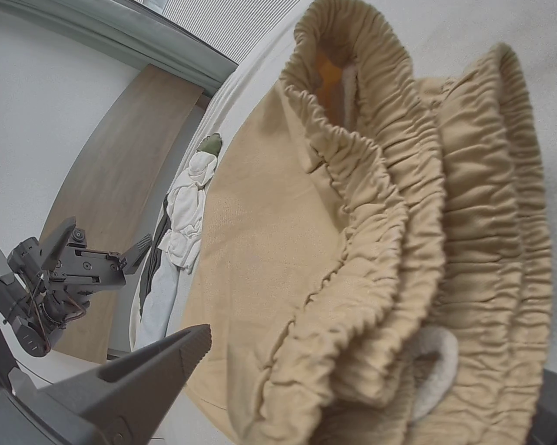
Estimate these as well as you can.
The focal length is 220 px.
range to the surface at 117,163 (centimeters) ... 92.8
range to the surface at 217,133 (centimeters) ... 50.1
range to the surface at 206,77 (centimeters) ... 117.2
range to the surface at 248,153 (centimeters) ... 18.0
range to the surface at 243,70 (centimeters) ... 77.1
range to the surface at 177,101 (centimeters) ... 115.2
